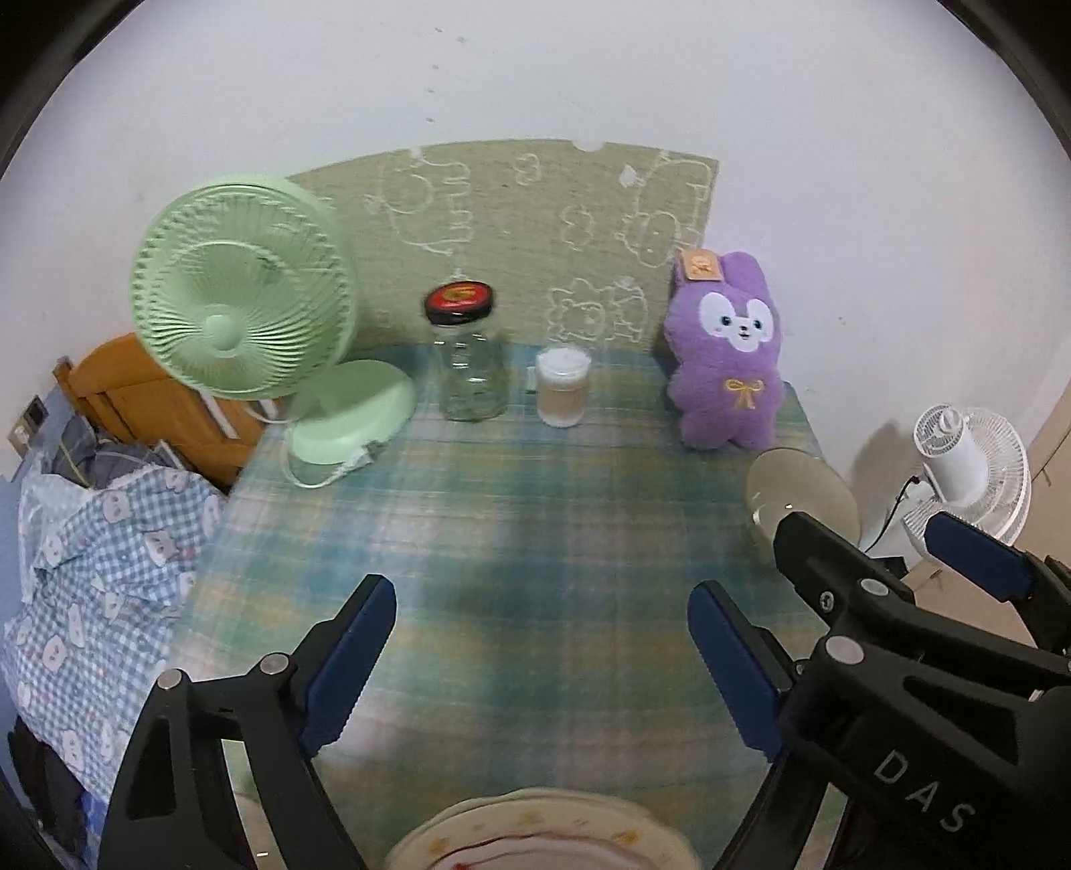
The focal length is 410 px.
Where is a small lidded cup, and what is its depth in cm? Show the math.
Location: (562, 388)
Opposite edges: (562, 345), (562, 427)
Apparent span = 427 - 345 = 82 px
Physical span: about 8.8 cm
Distance = focal length * physical span / apparent span = 410 * 8.8 / 82 = 44.0 cm
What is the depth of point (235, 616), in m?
0.296
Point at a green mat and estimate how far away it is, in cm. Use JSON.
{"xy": [523, 227], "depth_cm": 40.3}
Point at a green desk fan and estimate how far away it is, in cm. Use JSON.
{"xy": [247, 287], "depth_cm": 21.7}
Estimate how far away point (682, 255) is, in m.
0.391
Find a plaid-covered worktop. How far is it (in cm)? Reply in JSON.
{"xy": [508, 523], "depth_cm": 37.0}
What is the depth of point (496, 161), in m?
0.342
